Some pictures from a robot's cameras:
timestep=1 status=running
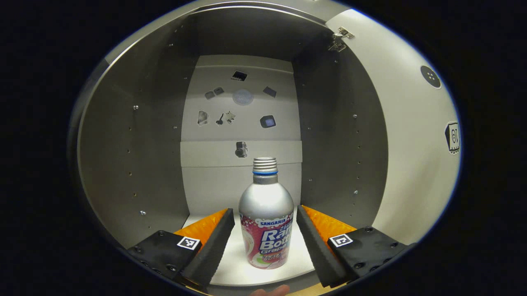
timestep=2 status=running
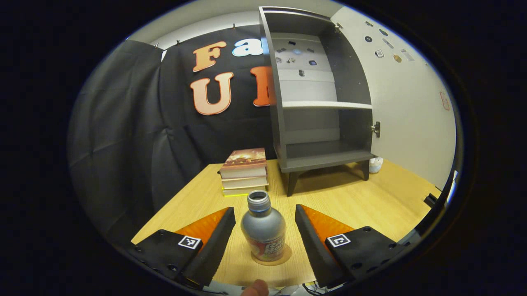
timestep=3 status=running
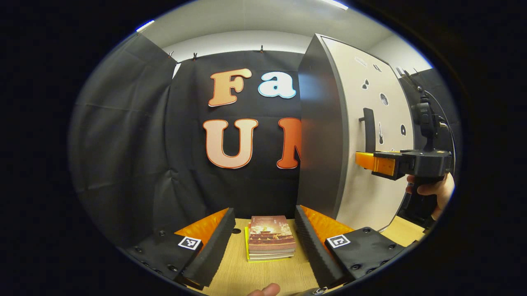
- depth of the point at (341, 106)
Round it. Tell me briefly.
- Around 24cm.
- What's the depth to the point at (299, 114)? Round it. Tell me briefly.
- Depth: 71cm.
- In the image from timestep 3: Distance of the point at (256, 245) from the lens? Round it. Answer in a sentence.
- That's 34cm.
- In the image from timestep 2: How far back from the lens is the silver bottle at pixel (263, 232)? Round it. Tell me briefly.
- 13cm.
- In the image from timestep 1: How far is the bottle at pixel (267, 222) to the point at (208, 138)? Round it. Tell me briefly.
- 30cm or so.
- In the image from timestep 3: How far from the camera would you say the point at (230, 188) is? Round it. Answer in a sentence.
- That's 73cm.
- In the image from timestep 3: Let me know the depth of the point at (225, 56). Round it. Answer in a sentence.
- That's 75cm.
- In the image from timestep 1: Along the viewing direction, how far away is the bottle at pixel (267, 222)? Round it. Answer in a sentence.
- The bottle at pixel (267, 222) sits about 11cm away.
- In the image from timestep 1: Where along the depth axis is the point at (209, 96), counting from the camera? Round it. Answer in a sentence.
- It's 34cm away.
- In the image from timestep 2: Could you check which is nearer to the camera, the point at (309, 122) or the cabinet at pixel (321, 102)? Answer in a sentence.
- The cabinet at pixel (321, 102) is closest.
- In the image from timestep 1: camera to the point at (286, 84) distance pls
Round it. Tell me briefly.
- Approximately 40cm.
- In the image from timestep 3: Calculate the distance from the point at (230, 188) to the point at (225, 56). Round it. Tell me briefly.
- Looks like 110cm.
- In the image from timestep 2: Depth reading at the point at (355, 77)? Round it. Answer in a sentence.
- It's about 37cm away.
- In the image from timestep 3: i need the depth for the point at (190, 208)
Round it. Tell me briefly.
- Around 71cm.
